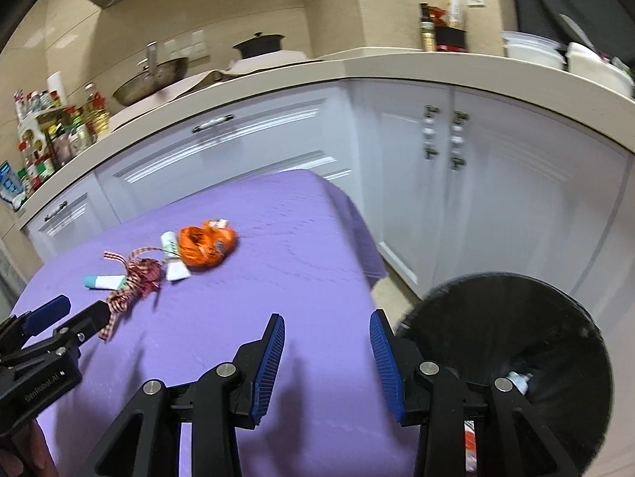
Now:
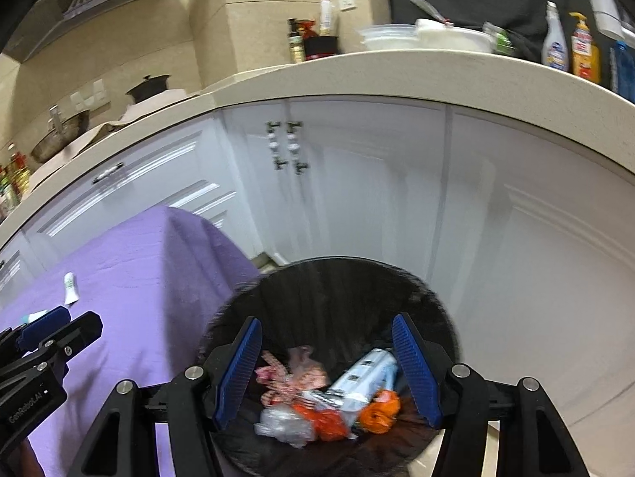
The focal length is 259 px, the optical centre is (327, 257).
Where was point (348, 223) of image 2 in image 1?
[496, 233]
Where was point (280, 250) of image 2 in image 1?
[388, 240]
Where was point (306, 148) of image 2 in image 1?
[468, 145]
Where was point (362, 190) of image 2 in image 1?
[525, 204]
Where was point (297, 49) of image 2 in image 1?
[428, 35]
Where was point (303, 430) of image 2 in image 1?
hidden
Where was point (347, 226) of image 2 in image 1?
[493, 236]
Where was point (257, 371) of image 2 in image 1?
hidden
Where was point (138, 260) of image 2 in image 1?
[303, 236]
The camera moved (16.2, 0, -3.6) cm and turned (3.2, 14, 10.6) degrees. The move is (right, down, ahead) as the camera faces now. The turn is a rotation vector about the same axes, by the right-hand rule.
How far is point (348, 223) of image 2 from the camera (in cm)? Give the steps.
Same point in image 1: (496, 233)
Lens distortion: too large to triangulate
Estimated depth ≈ 53.2 cm
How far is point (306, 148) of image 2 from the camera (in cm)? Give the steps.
Same point in image 1: (468, 145)
Lens distortion: too large to triangulate
Estimated depth ≈ 50.2 cm
